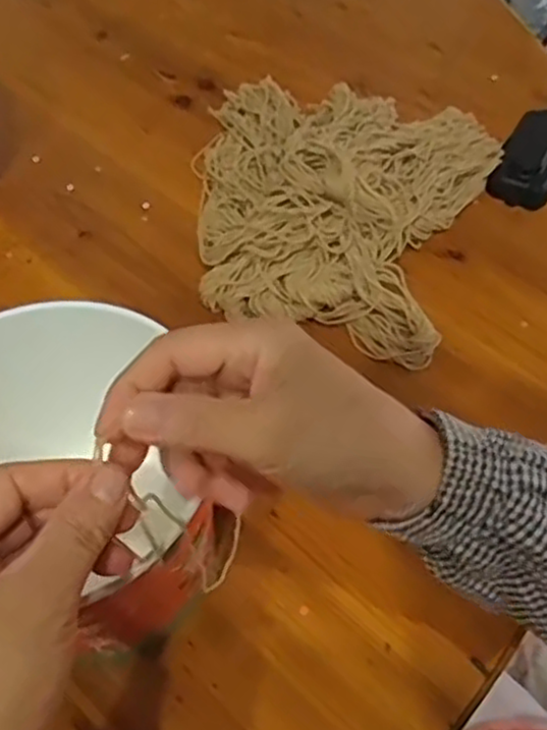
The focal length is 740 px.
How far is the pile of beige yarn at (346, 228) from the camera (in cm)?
58.8
